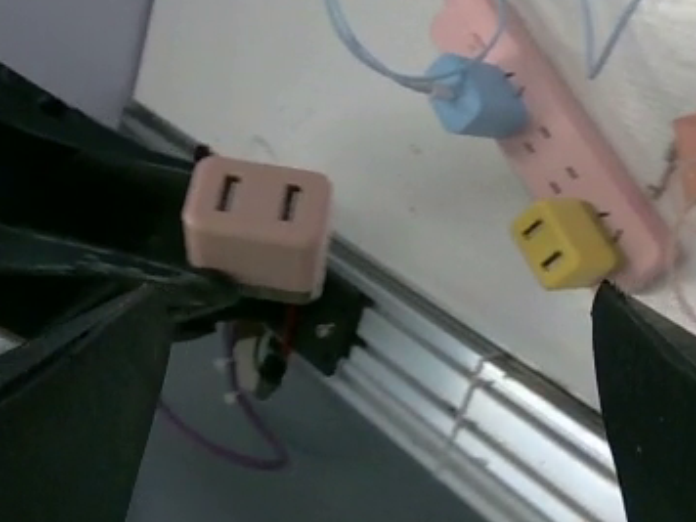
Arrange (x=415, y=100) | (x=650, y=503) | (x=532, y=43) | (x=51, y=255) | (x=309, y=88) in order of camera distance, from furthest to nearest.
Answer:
(x=309, y=88), (x=415, y=100), (x=532, y=43), (x=51, y=255), (x=650, y=503)

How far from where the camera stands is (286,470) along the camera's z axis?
617 millimetres

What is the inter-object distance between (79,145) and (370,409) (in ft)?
1.113

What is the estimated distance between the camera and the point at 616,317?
12.8 cm

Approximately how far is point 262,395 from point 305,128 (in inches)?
8.48

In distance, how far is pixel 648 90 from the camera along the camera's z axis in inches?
15.28

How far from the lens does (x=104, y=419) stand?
0.404 ft

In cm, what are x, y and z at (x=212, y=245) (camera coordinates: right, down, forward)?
(-3.9, -0.5, 22.4)

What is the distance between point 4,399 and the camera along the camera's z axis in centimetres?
9.5

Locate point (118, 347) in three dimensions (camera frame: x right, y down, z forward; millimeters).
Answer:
(-37, 14, 128)

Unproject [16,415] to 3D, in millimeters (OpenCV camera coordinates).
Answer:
(-40, 18, 97)

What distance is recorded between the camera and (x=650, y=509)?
11.2 centimetres

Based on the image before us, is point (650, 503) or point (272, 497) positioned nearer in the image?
point (650, 503)

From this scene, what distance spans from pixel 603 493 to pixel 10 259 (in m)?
0.327

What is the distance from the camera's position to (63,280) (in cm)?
25.6

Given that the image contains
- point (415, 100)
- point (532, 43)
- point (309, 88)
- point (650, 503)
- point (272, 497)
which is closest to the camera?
point (650, 503)

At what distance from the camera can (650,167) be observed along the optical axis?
15.31 inches

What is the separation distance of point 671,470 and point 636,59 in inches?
13.31

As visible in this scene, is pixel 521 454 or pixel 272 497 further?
pixel 272 497

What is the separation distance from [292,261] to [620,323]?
0.116 m

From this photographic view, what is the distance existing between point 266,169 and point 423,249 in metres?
0.294

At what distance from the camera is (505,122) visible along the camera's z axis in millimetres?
405
